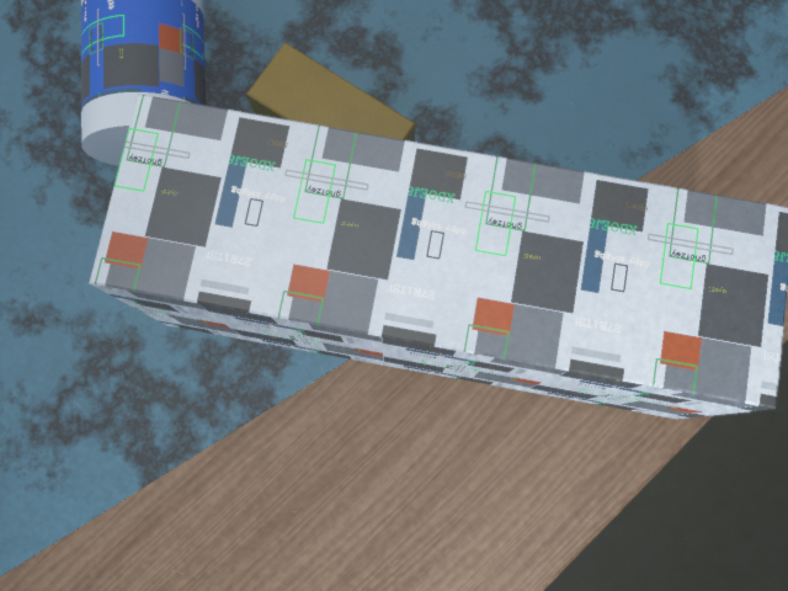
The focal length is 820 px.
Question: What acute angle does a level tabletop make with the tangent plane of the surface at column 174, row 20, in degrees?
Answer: 45°.

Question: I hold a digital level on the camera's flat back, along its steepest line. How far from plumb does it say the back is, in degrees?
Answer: 79°.

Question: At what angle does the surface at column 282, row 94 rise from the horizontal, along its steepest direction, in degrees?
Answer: 0°.

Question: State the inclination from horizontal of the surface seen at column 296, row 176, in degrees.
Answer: 0°.

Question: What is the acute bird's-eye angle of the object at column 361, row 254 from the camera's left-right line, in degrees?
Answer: 10°.

